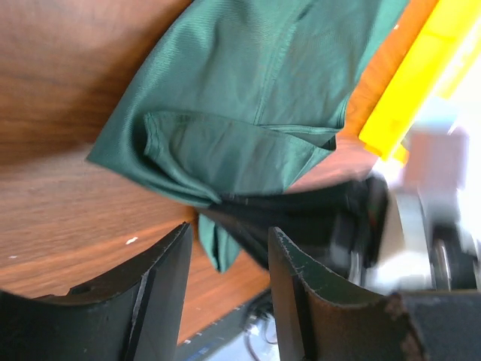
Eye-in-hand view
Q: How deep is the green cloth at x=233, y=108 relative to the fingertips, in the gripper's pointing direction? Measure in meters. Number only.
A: 0.108
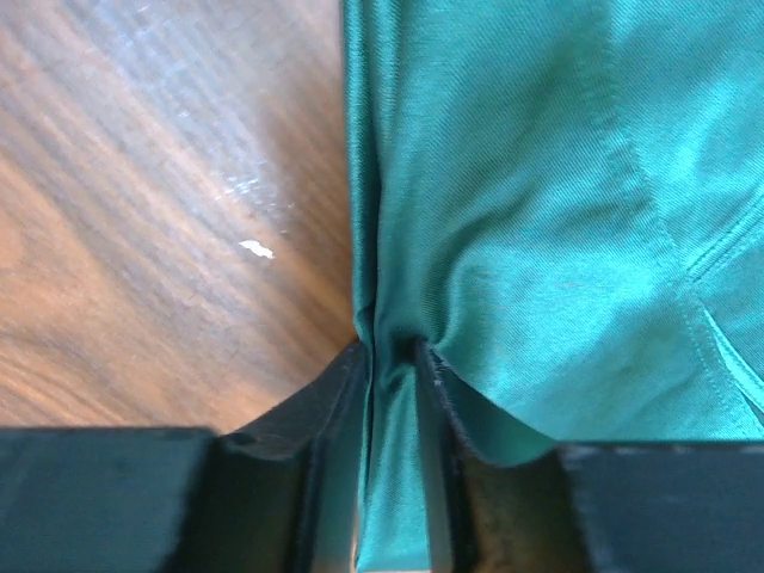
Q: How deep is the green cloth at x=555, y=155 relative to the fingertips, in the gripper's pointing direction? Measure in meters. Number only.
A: 0.028
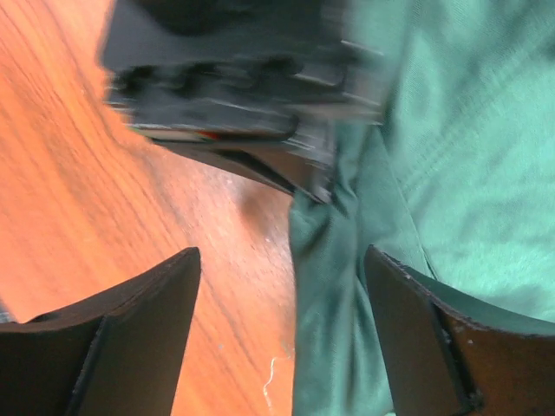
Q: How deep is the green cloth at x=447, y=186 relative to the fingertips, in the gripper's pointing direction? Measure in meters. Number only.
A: 0.039
